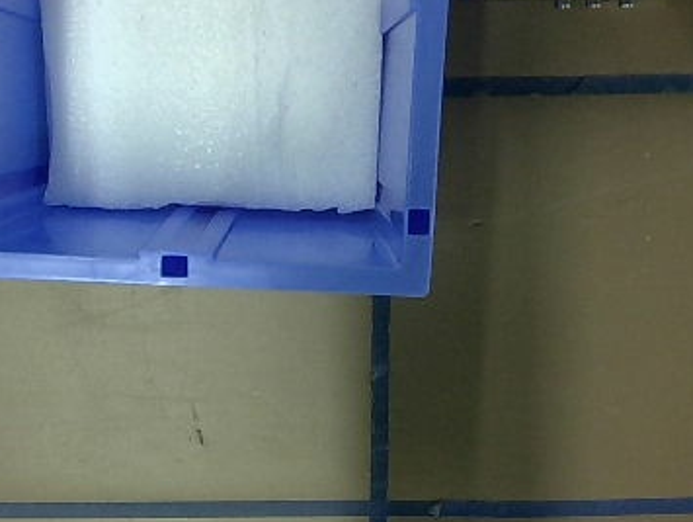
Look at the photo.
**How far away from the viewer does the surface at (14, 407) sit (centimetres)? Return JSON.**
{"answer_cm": 50.4}

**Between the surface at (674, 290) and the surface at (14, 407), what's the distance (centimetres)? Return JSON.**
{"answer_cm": 37.6}

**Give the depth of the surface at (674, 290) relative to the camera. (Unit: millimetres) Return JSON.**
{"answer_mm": 512}

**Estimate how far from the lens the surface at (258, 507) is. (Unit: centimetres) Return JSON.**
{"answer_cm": 52.3}

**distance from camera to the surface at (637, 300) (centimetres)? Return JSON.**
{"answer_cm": 51.2}

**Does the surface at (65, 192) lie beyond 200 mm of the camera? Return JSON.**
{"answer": true}

